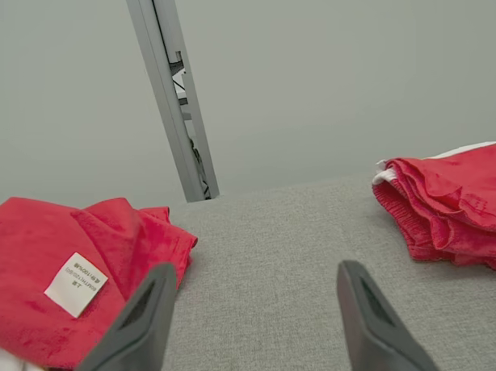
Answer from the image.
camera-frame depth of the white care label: 0.240 m
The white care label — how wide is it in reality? 0.026 m
